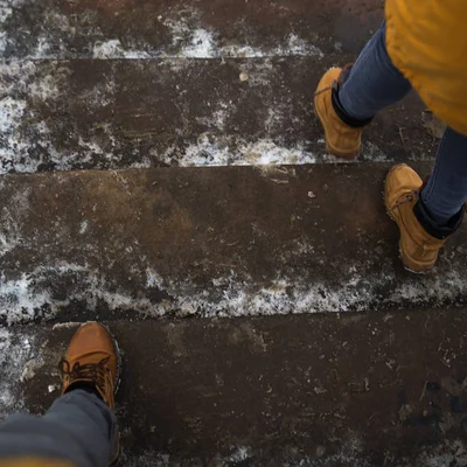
what is distance of the tan work boot located at (415, 221) to the camera
[A] 0.77 metres
[B] 1.58 metres
[C] 3.26 metres
[D] 6.73 metres
Answer: [B]
Straight-line distance, the black cuff above boot located at (434, 224) to the tan work boot located at (415, 221)?
[A] 0.06 metres
[B] 0.16 metres
[C] 0.10 metres
Answer: [A]
Estimate the true distance between pixel (111, 283) and the brown leather boot located at (93, 367).
[A] 0.24 metres
[B] 0.12 metres
Answer: [A]
Find the distance between the black cuff above boot located at (434, 224) and the camera.
[A] 1.54 metres
[B] 1.03 metres
Answer: [A]
Give an estimate of the distance between pixel (222, 235) and pixel (380, 316).
[A] 0.43 metres
[B] 2.14 metres
[C] 0.74 metres
[D] 1.26 metres
Answer: [A]
quick q: pixel (111, 283) under 2 metres from the cam?
[A] Yes
[B] No
Answer: [A]
